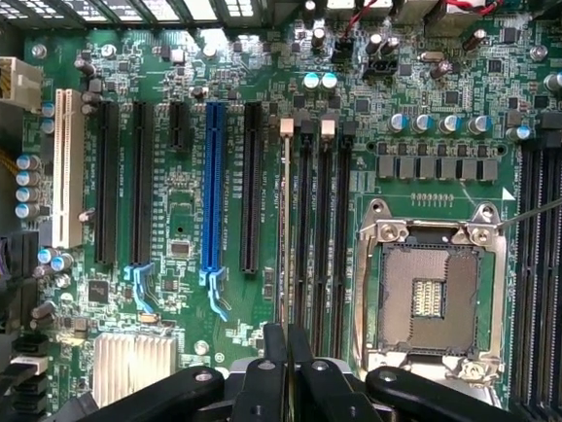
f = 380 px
Looking at the picture, what's the actual width of the bare CPU socket at (428, 296)? Around 0.048 meters, I'd say.
From this vantage point, how far off is the bare CPU socket at (428, 296)? Maybe 0.202 meters.
